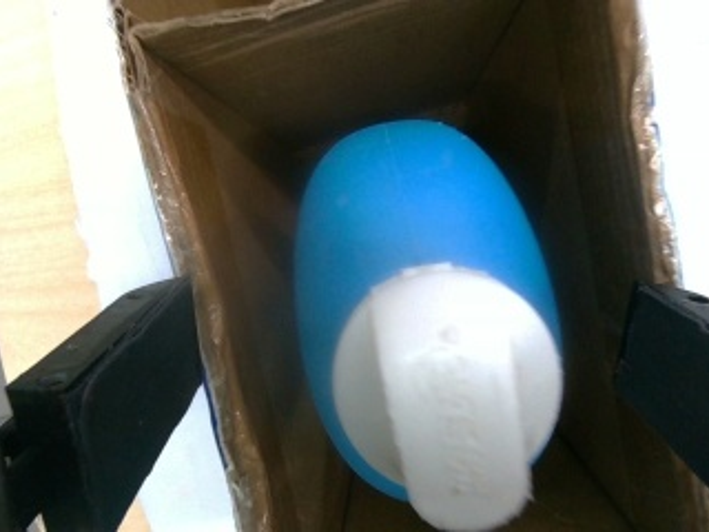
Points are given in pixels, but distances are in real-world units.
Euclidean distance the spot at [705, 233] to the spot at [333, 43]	0.229 metres
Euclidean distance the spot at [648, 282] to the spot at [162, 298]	0.086 metres
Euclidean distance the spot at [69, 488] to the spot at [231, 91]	0.107 metres
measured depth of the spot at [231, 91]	0.135 metres
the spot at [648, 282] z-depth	0.086 metres
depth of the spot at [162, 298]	0.083 metres
